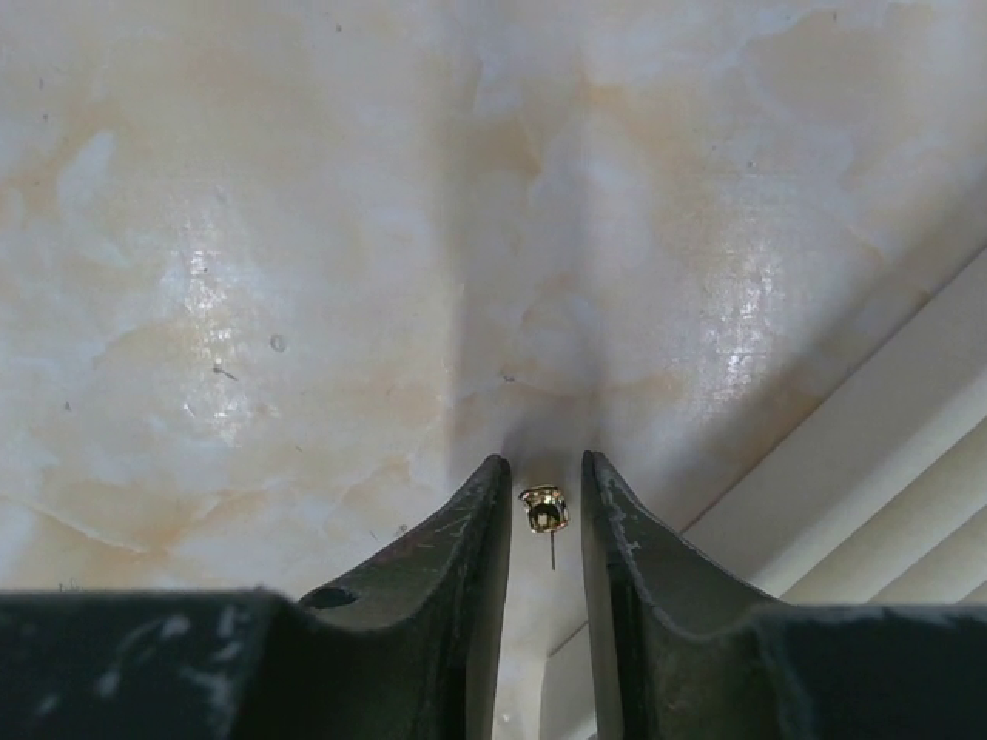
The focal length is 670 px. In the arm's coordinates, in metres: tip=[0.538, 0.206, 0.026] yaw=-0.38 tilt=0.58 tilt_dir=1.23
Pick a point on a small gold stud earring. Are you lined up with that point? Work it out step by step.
Small gold stud earring: pixel (543, 507)
Where the gripper would land: (545, 463)
Error right in the image ≈ 0.000 m
Error up in the image ≈ -0.010 m
Image right, in the arm's axes = (cos(yaw), sin(yaw)) = (cos(-0.38), sin(-0.38)) = (0.929, -0.371)
Image up, in the arm's axes = (-sin(yaw), cos(yaw)) = (0.371, 0.929)
Move = error right × image right + error up × image up = 0.000 × (0.929, -0.371) + (-0.010) × (0.371, 0.929) = (-0.004, -0.009) m
Target = tip + move = (0.538, 0.206) + (-0.004, -0.009) = (0.534, 0.197) m
Distance to move = √((-0.004)² + (-0.009)²) = 0.010 m
Lined up (within 0.02 m)? 0.010 < 0.02, so yes
